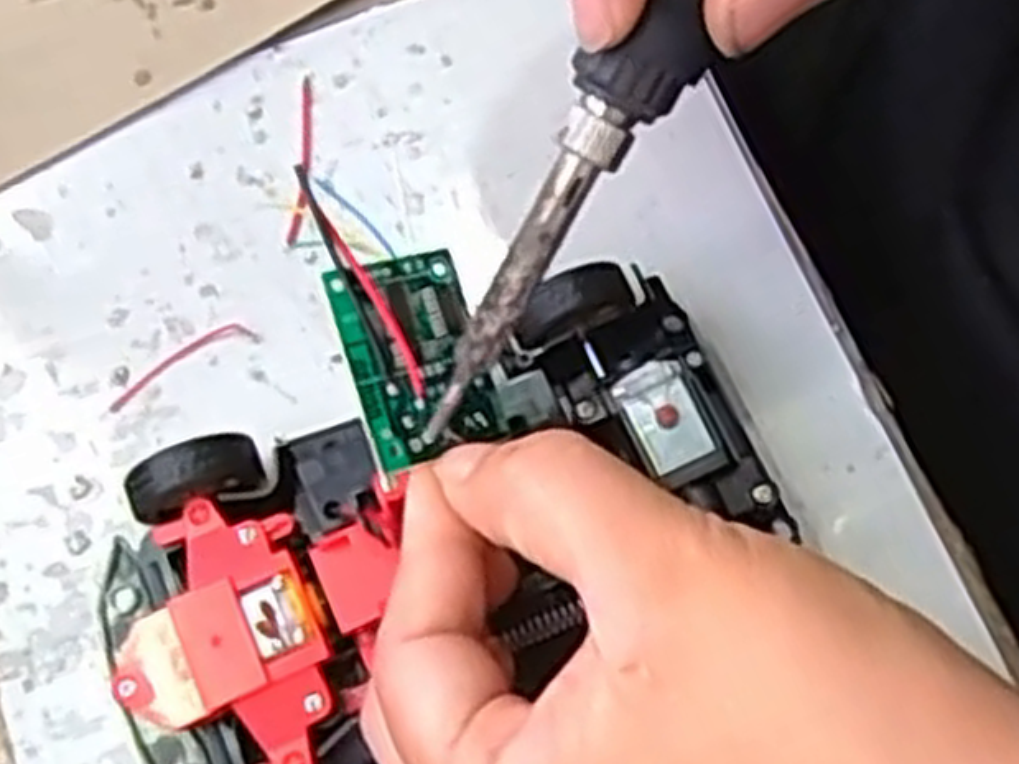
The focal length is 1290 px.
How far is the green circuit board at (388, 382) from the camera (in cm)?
24.7
